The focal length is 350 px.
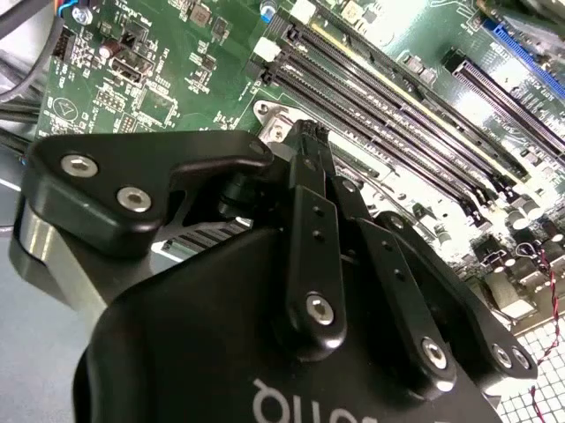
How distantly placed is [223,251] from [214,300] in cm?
1.5

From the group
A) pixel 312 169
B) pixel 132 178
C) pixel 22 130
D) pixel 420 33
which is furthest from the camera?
pixel 22 130

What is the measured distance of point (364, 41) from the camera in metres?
0.15

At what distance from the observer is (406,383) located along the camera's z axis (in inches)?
2.79

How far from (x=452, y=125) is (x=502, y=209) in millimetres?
57

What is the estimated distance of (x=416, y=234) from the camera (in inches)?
4.94

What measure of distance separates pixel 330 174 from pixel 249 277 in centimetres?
6.8

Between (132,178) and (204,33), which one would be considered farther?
(204,33)

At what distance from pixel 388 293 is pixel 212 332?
0.04 metres

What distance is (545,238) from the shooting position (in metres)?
0.22

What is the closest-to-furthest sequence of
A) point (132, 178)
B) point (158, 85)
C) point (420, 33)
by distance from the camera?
point (132, 178), point (420, 33), point (158, 85)

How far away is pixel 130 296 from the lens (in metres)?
0.06

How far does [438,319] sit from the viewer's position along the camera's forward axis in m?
0.10

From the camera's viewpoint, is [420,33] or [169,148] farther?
[420,33]

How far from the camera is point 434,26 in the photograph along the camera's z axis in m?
0.15

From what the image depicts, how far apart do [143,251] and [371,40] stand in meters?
0.13

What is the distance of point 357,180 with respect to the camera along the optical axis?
0.636 ft

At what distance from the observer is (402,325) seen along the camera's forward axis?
7.5 cm

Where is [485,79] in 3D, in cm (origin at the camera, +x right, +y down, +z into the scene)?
(9.0, -5.8, 15.2)

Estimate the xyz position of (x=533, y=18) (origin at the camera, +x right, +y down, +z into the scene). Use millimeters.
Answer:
(78, -59, 106)

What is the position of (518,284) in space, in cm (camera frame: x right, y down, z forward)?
(15.4, 4.8, 22.4)

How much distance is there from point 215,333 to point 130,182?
1.51 inches

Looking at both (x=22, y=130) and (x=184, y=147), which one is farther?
(x=22, y=130)
